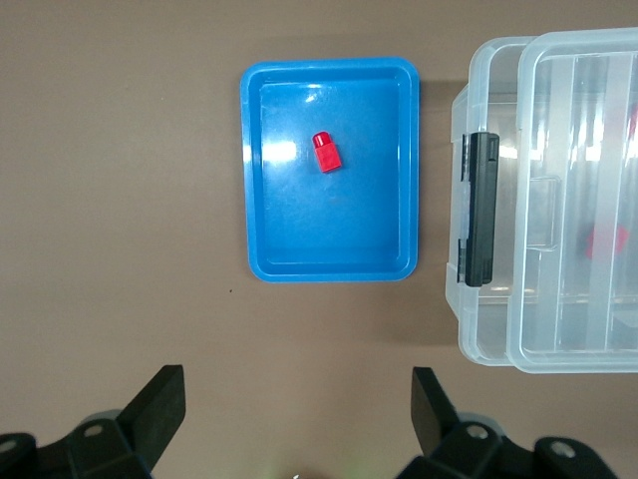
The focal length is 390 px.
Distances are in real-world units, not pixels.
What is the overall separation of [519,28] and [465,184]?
30.8cm

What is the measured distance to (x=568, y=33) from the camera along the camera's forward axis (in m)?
0.40

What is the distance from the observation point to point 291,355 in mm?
663

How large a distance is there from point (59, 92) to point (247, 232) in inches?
14.44

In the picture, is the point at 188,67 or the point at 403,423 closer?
the point at 188,67

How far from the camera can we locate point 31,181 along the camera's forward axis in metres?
0.63

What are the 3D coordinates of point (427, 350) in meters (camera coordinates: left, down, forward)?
(-0.179, 0.182, 0.656)

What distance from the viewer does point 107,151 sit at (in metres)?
0.61

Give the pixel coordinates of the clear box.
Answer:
[483,330]

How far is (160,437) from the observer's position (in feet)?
0.42

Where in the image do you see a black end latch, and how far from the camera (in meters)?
(479,211), 0.438 meters

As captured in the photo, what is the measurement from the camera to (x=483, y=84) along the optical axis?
0.42 metres

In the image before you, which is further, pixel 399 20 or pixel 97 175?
pixel 97 175

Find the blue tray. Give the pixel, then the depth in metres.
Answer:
[259,201], 0.615 metres

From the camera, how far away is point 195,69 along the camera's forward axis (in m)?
0.59

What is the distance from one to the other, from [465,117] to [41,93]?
25.42 inches

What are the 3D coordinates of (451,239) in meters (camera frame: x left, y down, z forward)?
(-0.206, -0.008, 0.618)

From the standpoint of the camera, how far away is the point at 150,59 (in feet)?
1.94

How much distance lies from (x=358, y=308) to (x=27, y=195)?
57.7 cm

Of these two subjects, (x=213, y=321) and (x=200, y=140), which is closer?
(x=200, y=140)
